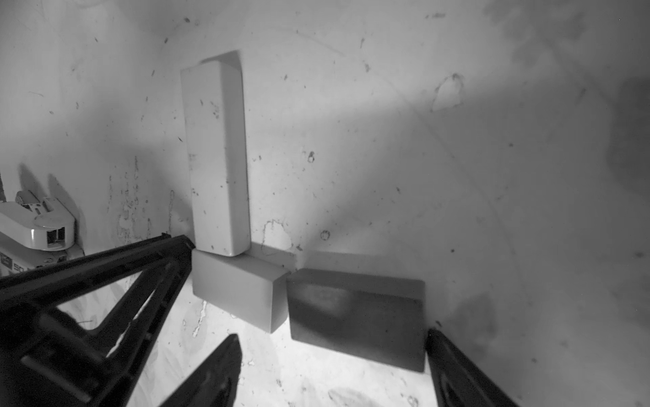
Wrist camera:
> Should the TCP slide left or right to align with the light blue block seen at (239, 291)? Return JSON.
{"estimate": "left"}
